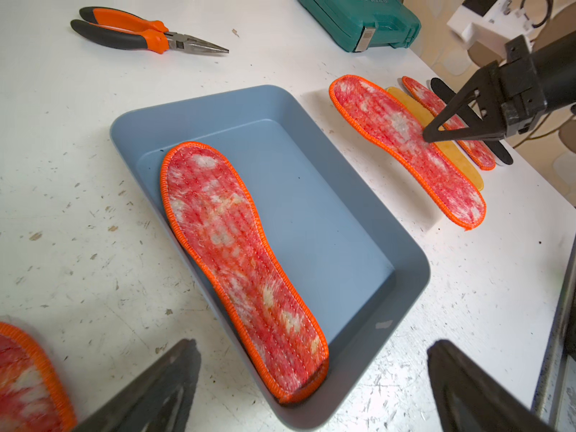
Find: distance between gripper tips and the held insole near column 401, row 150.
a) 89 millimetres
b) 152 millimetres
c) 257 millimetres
c) 257 millimetres
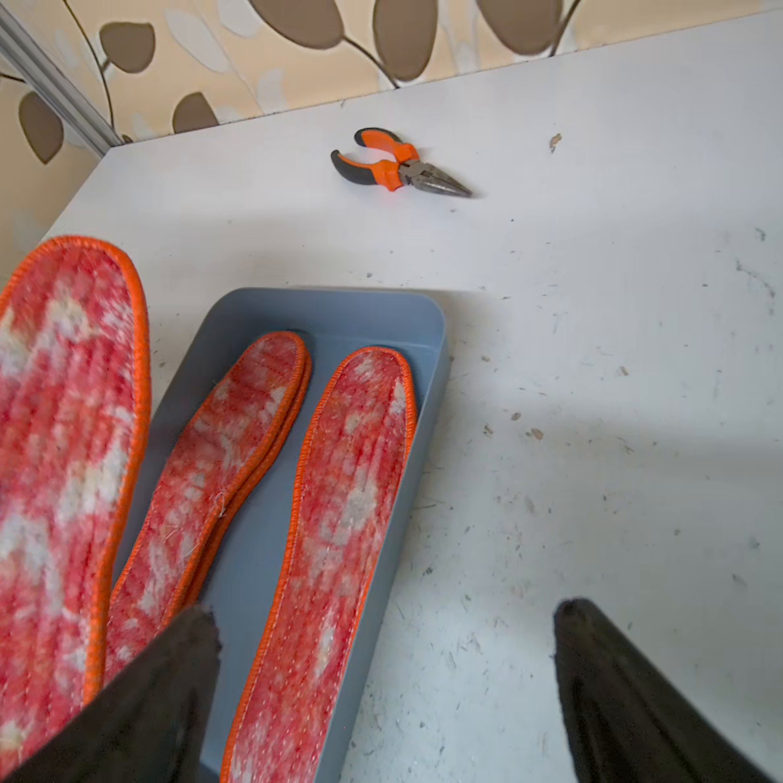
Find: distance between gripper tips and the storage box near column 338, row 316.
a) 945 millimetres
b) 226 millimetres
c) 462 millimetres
b) 226 millimetres
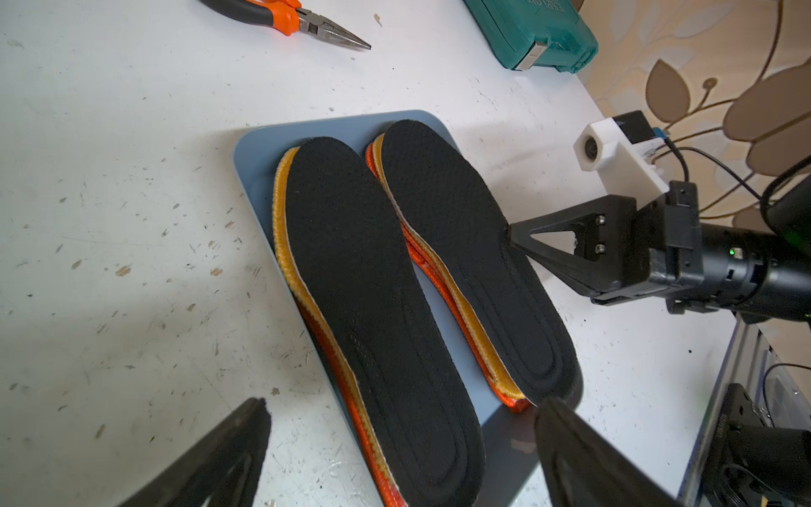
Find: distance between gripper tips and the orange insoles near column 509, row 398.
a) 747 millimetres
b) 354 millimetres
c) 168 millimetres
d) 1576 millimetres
c) 168 millimetres
